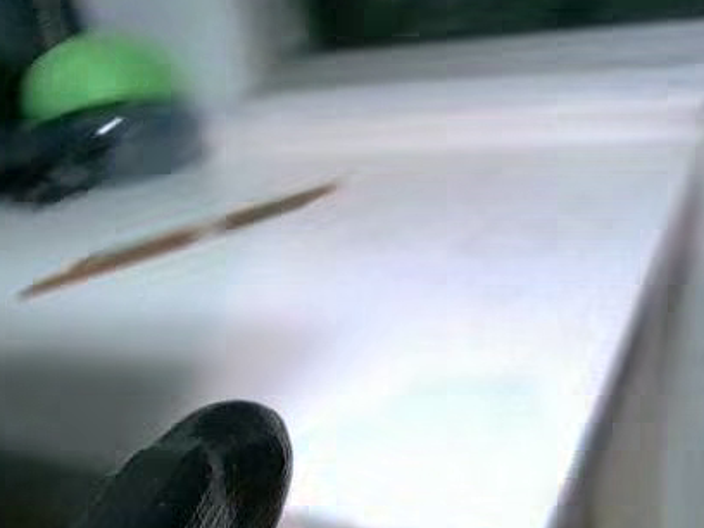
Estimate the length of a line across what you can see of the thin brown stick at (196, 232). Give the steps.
True size ≈ 23.9 cm
Edges: (26, 287), (337, 187)
Size in the image = √((337 − 26)² + (287 − 187)²) = 327 px
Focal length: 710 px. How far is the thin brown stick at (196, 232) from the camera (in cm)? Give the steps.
Distance from the camera = focal length × true size / size in the image = 710 × 23.9 / 327 = 51.9 cm
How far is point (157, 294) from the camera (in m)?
0.423
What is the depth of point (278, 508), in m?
0.103
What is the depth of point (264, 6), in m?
0.847
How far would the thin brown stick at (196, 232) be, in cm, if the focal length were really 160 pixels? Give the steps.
Distance from the camera = focal length × true size / size in the image = 160 × 23.9 / 327 = 11.7 cm
